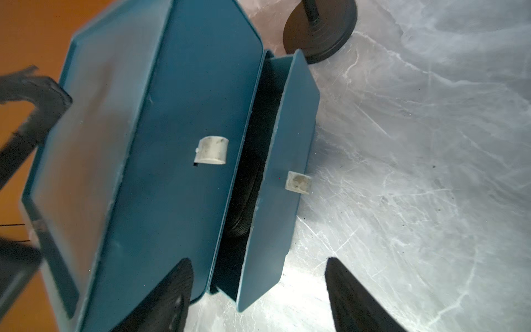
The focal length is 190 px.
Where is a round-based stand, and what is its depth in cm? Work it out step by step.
Pixel: (321, 21)
Opposite edges: (283, 31), (352, 31)
Apparent size = 352 - 283 = 69 px
Actual size: about 11.0 cm
Depth = focal length * actual size / apparent size = 190 * 11.0 / 69 = 30.3 cm
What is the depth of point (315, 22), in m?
0.287
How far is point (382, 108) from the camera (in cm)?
23.4
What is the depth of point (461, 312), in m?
0.170
